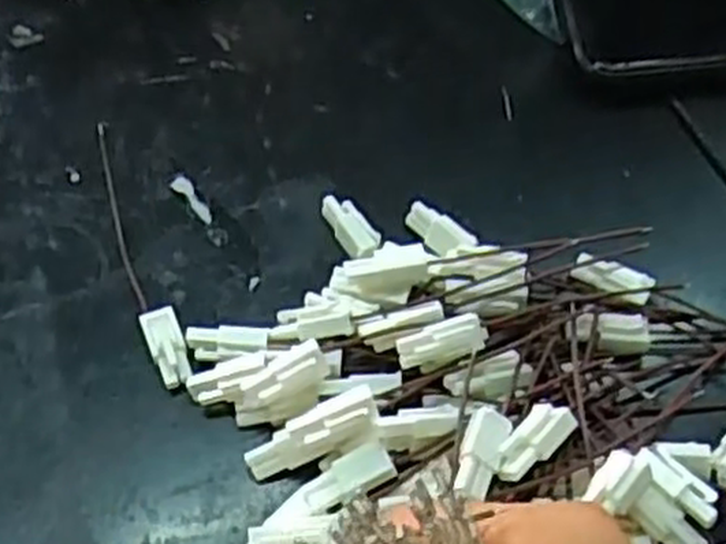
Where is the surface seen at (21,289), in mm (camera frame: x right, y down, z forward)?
(-109, 5, 306)

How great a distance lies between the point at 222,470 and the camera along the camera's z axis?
276 millimetres

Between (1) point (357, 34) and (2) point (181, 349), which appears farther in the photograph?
(1) point (357, 34)

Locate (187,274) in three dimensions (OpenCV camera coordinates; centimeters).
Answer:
(-5.6, 0.1, 30.9)

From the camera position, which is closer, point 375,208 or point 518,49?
point 375,208

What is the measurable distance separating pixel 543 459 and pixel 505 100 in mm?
146

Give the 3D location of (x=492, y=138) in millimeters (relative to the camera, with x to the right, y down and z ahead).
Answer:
(46, -47, 339)

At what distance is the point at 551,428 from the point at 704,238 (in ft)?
0.338

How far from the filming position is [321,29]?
365mm

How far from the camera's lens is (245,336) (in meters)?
0.286

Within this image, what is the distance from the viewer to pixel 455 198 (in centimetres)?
32.5

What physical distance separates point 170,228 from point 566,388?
0.138 metres

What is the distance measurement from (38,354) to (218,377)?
59mm

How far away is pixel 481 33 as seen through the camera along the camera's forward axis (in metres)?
0.362

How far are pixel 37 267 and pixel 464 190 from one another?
143mm

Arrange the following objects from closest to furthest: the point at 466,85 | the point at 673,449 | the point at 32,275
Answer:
the point at 673,449 < the point at 32,275 < the point at 466,85

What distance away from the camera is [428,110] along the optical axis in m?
0.345

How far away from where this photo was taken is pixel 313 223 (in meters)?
0.318

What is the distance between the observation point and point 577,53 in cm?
35.0

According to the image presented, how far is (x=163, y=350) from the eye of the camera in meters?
0.285

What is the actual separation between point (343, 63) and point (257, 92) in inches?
1.34

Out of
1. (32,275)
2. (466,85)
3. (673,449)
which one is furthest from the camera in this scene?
(466,85)

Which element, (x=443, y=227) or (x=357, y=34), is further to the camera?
(x=357, y=34)
